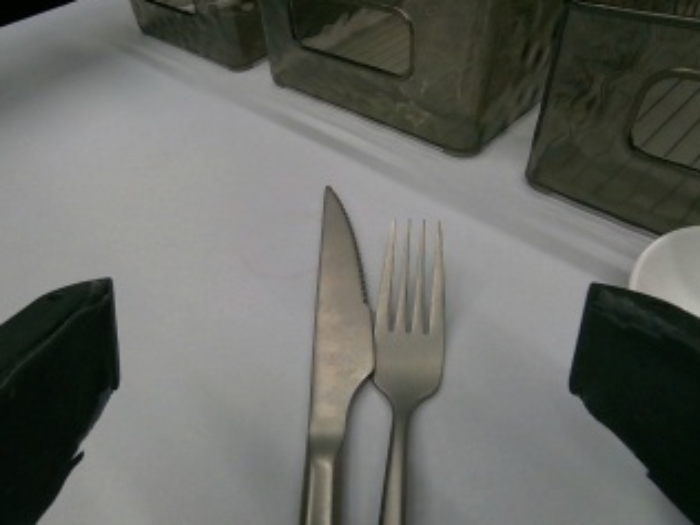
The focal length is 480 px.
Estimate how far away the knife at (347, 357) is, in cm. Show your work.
Actual span ≈ 2.0 cm
Edge pixels: (312, 355), (372, 359)
Span in pixels = √((372 − 312)² + (359 − 355)²) = 60 px
Depth = focal length × actual span / span in pixels = 480 × 2.0 / 60 = 16.0 cm
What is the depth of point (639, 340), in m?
0.07
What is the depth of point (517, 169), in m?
0.21
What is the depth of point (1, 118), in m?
0.33
